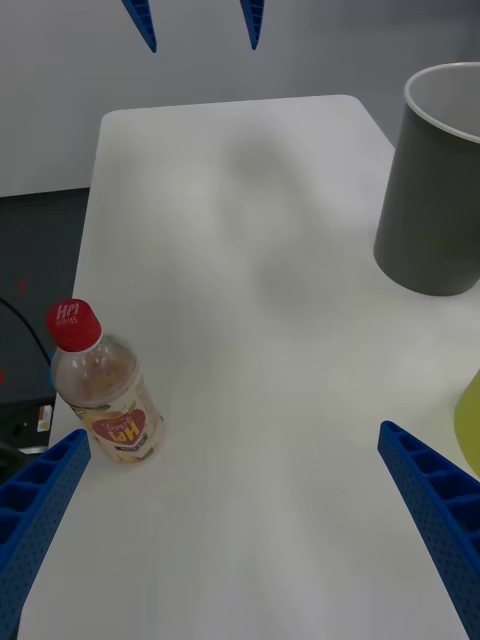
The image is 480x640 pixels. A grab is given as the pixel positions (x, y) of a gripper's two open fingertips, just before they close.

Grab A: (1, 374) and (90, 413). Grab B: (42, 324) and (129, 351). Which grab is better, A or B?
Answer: B

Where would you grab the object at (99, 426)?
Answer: [[43, 365], [121, 325]]

